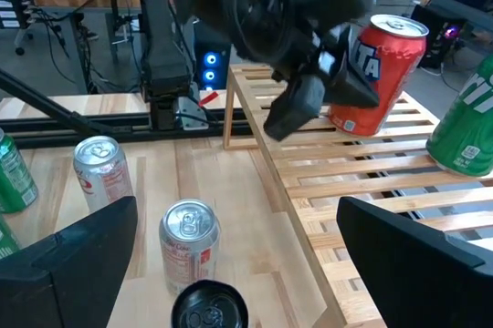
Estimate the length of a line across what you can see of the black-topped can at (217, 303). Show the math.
Real size ≈ 5.0 cm
Edges: (174, 303), (245, 303)
Size in pixels = 245 - 174 = 71 px
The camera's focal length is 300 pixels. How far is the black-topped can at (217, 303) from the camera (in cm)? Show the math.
Depth = focal length · real size / size in pixels = 300 · 5.0 / 71 = 21.1 cm
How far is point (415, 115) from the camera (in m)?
0.399
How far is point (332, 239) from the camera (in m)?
0.246
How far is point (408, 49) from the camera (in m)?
0.284
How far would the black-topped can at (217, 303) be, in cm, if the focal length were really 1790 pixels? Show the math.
Depth = focal length · real size / size in pixels = 1790 · 5.0 / 71 = 126.1 cm
